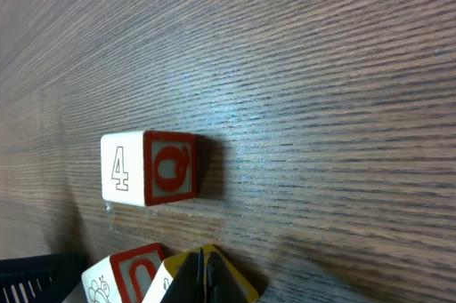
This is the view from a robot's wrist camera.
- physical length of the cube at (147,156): 1.6 in
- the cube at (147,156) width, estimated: 1.1 in
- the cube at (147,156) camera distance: 4.3 in
